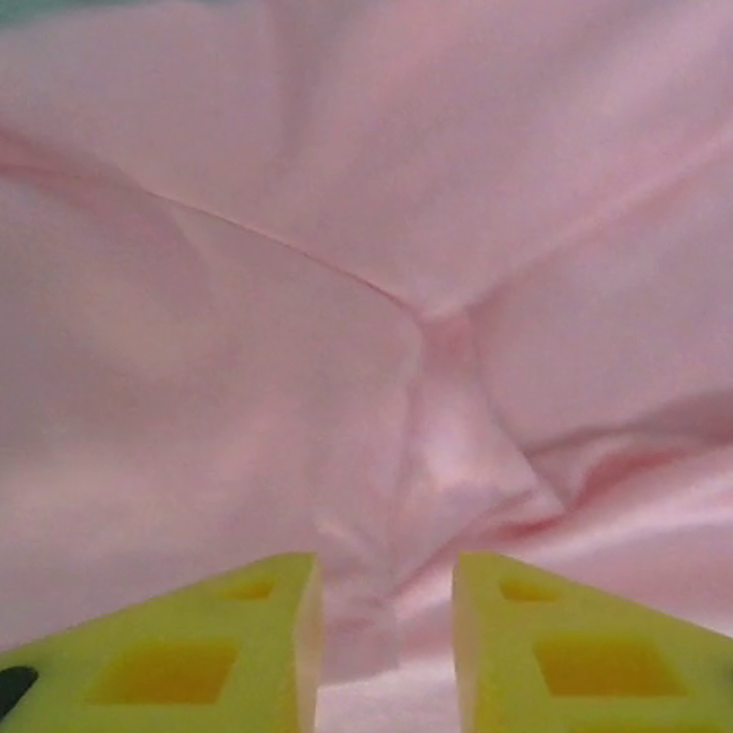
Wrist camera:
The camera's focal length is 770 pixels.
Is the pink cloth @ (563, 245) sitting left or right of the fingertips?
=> My answer: right.
